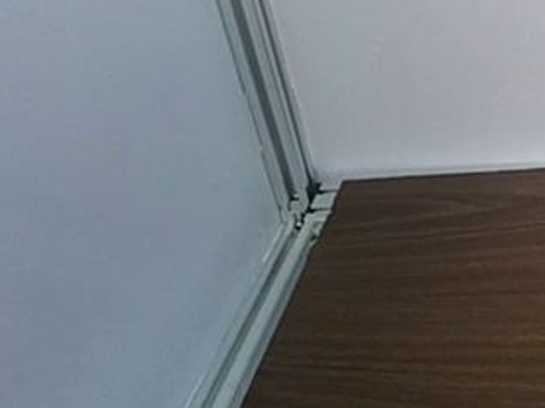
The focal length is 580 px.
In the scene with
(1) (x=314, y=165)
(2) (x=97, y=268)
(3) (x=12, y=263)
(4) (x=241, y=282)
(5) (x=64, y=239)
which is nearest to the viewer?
(3) (x=12, y=263)

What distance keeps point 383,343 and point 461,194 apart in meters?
0.16

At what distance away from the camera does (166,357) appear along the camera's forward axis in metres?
0.35

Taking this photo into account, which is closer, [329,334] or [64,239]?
[64,239]

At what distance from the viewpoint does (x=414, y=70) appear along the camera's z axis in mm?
439

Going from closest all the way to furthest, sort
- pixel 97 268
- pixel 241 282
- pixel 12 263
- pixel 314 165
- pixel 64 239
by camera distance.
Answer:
pixel 12 263 < pixel 64 239 < pixel 97 268 < pixel 241 282 < pixel 314 165

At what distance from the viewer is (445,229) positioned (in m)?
0.39

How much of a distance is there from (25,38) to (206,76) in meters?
0.17

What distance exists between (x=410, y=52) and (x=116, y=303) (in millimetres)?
286

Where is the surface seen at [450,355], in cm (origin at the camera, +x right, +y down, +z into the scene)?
(9.2, 7.9, 28.7)

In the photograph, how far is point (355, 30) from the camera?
17.43 inches

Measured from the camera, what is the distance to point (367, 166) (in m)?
0.50

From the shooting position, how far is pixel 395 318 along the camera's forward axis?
1.062 ft

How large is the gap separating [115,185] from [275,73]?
0.674 feet

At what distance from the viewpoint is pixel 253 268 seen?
45.5 cm

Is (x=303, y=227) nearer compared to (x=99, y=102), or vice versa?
(x=99, y=102)

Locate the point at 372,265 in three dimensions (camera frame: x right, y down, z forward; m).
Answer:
(0.065, 0.040, 0.373)

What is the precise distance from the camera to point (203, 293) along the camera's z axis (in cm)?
39.4

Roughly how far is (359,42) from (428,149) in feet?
0.35

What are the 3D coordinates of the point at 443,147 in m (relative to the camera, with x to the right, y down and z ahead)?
(0.141, -0.047, 0.464)

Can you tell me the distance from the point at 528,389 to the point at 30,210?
0.827 feet

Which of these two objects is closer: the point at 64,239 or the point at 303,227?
the point at 64,239

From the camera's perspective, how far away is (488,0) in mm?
390
